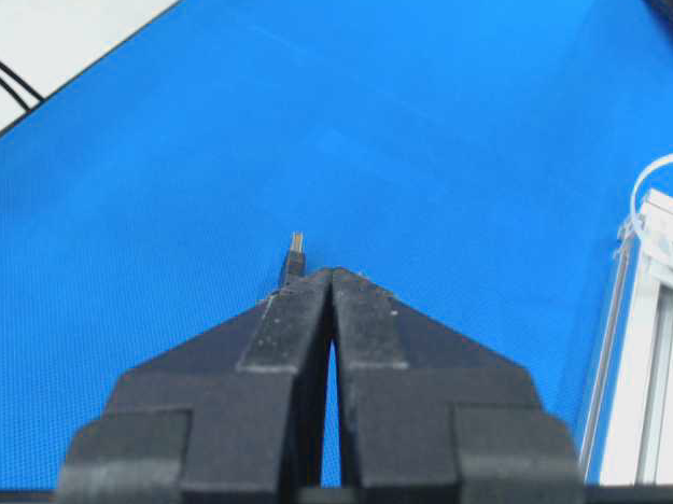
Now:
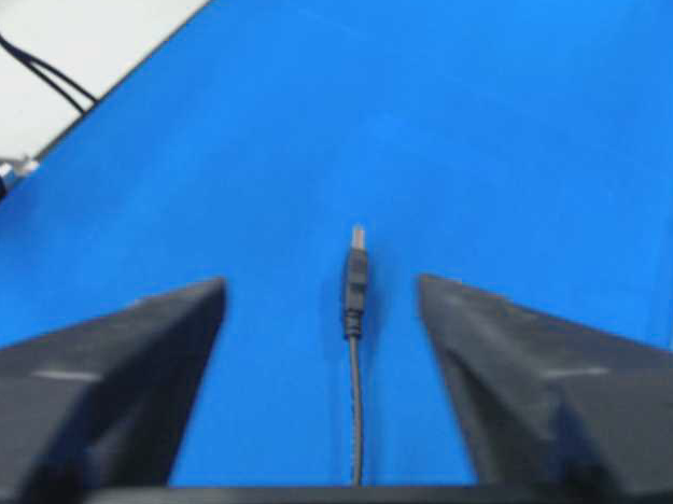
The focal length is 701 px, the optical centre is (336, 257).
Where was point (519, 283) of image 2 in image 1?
[451, 292]
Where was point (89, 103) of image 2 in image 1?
[36, 103]
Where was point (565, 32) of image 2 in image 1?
[503, 65]
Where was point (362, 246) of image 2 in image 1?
[300, 249]
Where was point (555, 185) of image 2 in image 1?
[488, 203]
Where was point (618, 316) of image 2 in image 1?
[543, 326]
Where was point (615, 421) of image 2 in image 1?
on the gripper
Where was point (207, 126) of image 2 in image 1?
[154, 131]
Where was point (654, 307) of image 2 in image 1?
[576, 319]
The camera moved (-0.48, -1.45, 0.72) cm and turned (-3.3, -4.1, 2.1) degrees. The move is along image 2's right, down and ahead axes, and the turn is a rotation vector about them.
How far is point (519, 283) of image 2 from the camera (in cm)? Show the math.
Same point in image 1: (451, 292)
Lens distortion: small
Corrected for the turn = (451, 292) rotated by (3.3, 4.1, -2.1) degrees = (504, 247)
Disparity in y = 247 - 283 = -36 px
Pixels from centre = 247 - 257 = -10 px
Depth = (focal length * move down - pixels from centre * move ahead) / disparity = (701 * (-1.45) - (-10) * 0.72) / (-36) = (-1016.45 - (-7.2)) / (-36) = -1009.25 / (-36) = 28.0 cm
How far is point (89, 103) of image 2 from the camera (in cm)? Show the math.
Same point in image 1: (36, 103)
Lens distortion: small
Corrected for the turn = (36, 103) rotated by (3.3, 4.1, -2.1) degrees = (84, 75)
Disparity in y = 75 - 103 = -28 px
Pixels from centre = 75 - 257 = -182 px
Depth = (focal length * move down - pixels from centre * move ahead) / disparity = (701 * (-1.45) - (-182) * 0.72) / (-28) = (-1016.45 - (-131.04)) / (-28) = -885.41 / (-28) = 31.6 cm
